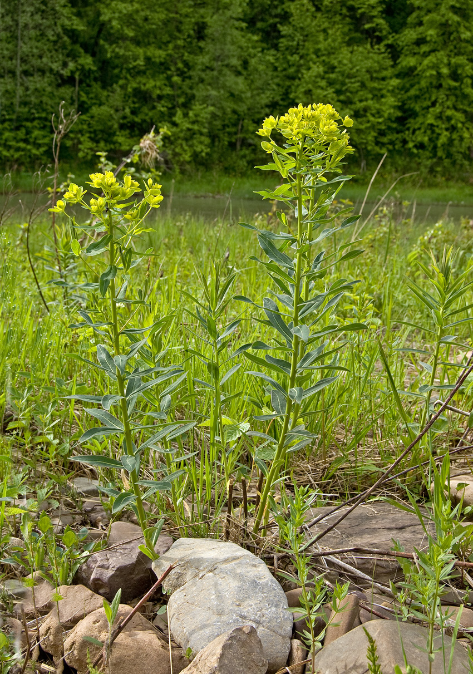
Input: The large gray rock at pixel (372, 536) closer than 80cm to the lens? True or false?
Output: False
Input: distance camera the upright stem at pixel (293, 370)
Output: 104.6cm
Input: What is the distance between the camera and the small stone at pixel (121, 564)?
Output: 107.9cm
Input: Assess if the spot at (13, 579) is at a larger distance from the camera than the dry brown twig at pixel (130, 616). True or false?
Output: True
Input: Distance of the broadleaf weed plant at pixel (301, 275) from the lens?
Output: 102.7cm
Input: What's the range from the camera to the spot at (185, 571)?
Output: 102.3cm
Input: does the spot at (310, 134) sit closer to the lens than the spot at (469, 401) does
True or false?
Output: True
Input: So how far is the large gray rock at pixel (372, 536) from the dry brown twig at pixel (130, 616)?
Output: 40.6cm
